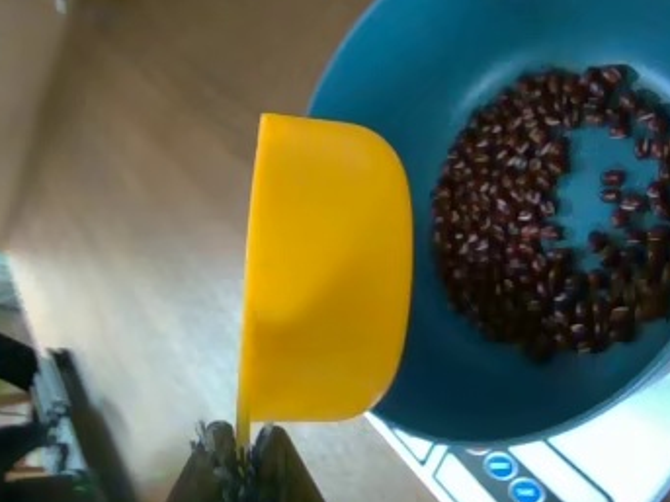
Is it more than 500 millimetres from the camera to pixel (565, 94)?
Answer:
no
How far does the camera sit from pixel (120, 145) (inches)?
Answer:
25.9 inches from the camera.
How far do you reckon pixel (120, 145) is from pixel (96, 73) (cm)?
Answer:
Roughly 14.2 centimetres.
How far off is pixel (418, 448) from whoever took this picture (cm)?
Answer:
The camera is 31.5 centimetres from pixel (418, 448).
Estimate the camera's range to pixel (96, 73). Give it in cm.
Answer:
Around 73.6 centimetres.
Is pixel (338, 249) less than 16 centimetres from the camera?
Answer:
yes
